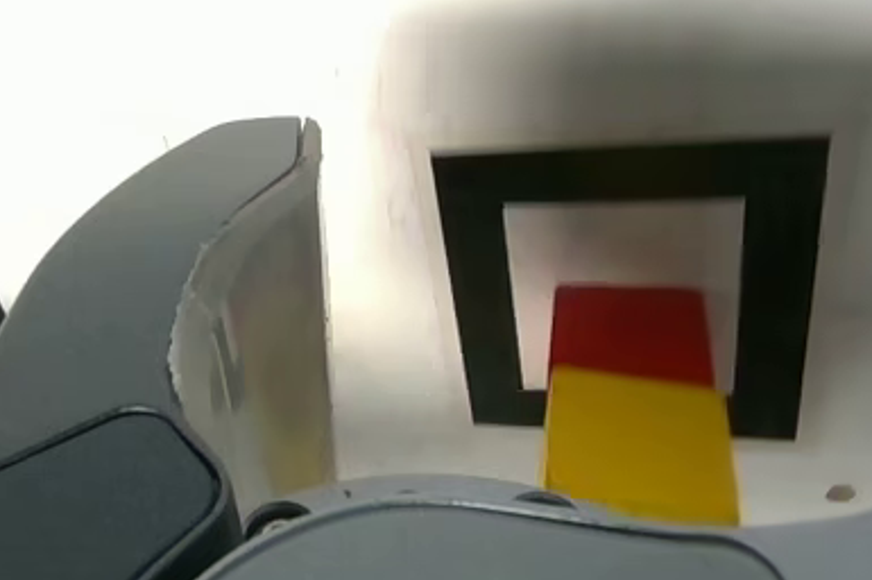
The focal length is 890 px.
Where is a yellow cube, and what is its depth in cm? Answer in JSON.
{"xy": [639, 445], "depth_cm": 20.1}
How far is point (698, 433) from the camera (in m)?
0.201
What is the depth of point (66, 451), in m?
0.071
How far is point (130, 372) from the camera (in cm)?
7.7
